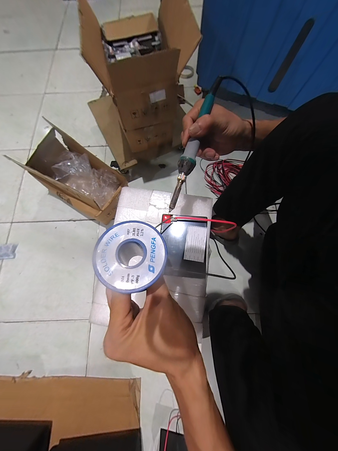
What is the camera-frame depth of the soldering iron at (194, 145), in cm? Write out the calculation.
Opposite edges: (222, 78), (169, 206)
Real span across the view ≈ 20.0 cm
Span in pixels = √((222 - 169)² + (206 - 78)²) = 139 px
Focal length ≈ 150 px
Distance from the camera = focal length × real span / span in pixels = 150 × 20.0 / 139 = 21.6 cm
